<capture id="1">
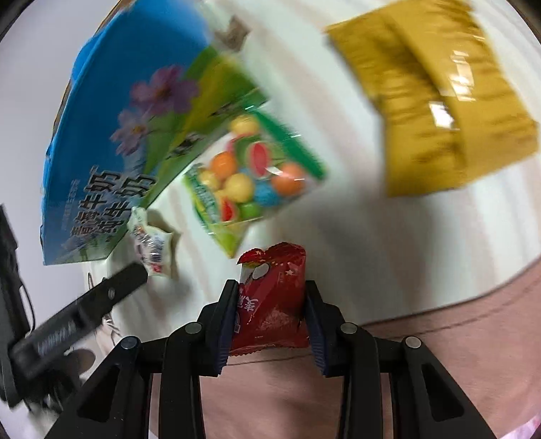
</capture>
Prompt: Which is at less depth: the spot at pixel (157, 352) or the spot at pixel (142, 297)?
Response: the spot at pixel (157, 352)

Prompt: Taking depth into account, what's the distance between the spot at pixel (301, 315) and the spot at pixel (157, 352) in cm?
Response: 6.7 centimetres

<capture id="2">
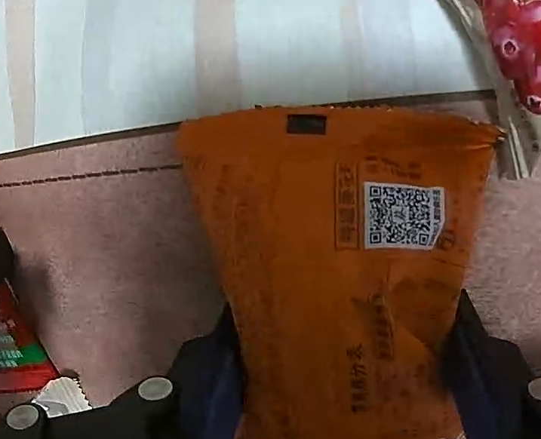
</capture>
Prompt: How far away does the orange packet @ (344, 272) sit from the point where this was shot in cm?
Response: 9.0 centimetres

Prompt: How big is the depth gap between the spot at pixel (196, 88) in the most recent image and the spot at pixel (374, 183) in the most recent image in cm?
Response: 3.0 centimetres

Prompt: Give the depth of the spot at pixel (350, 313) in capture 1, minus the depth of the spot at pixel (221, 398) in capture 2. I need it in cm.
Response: 2.1 centimetres

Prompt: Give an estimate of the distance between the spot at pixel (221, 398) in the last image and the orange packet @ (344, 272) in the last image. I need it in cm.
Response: 3.5 centimetres

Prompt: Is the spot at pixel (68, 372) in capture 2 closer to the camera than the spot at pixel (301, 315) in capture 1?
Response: no

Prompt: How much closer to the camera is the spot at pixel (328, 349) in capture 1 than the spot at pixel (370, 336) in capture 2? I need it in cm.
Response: 2.7 centimetres

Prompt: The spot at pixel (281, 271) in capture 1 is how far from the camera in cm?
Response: 10.6 centimetres

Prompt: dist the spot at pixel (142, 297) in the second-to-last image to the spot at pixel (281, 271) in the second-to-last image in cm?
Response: 16.1 centimetres

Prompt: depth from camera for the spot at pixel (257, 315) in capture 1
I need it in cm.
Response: 9.4 centimetres

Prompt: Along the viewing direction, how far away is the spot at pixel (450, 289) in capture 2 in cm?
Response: 8.9 centimetres

